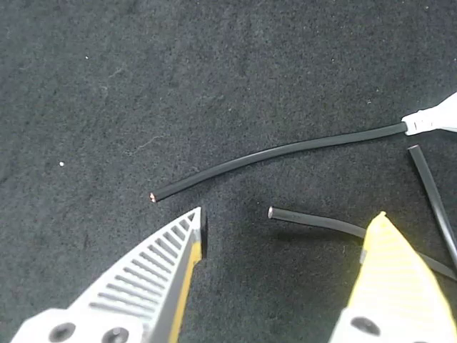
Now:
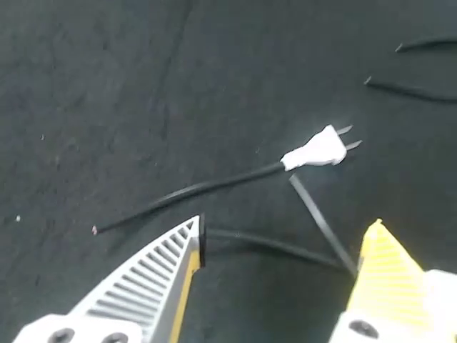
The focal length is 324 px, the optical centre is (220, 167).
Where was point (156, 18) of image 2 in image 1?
out of view
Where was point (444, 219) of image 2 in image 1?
out of view
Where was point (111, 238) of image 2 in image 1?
[171, 201]
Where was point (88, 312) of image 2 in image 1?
on the gripper
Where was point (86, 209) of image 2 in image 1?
[141, 161]
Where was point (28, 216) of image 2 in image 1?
[73, 162]
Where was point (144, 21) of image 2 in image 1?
out of view
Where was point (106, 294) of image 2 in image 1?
on the gripper
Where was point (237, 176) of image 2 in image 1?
[337, 136]
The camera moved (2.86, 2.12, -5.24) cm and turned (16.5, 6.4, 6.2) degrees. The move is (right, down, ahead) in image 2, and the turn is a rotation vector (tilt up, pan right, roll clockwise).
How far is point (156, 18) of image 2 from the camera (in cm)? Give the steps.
In image 1: out of view, so can't triangulate
Depth by eye: about 26.5 cm
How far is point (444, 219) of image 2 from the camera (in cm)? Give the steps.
In image 1: out of view, so can't triangulate
Depth by eye: about 21.7 cm
